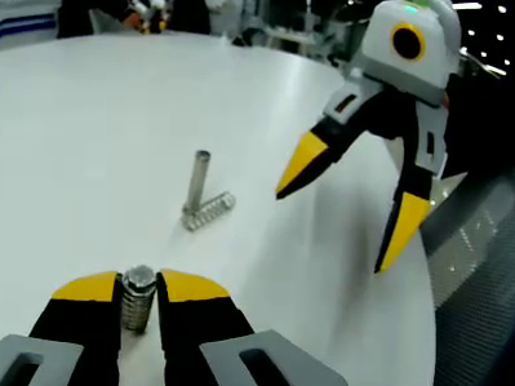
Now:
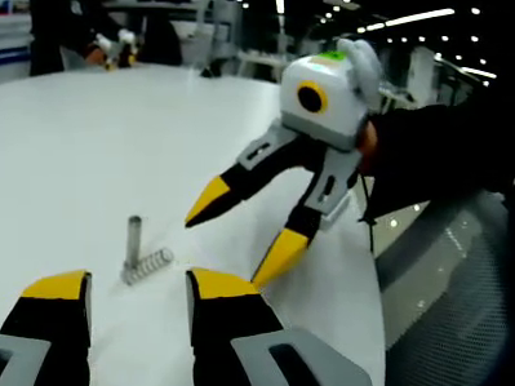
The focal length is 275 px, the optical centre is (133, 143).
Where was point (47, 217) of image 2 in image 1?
[92, 162]
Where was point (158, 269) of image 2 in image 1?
[218, 216]
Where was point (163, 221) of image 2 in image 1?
[217, 169]
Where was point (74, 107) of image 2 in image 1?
[109, 65]
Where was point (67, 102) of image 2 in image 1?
[101, 60]
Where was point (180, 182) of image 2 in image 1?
[228, 135]
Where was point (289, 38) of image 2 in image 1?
[316, 17]
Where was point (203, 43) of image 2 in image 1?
[232, 14]
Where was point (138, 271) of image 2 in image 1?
[199, 218]
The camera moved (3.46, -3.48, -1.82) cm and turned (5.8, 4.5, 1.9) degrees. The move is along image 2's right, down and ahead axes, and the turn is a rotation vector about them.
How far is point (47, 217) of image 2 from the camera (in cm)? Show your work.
Same point in image 1: (92, 162)
Lens distortion: too large to triangulate
Depth ≈ 29.7 cm
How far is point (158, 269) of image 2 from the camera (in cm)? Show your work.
Same point in image 1: (218, 216)
Lens distortion: too large to triangulate
Depth ≈ 23.8 cm
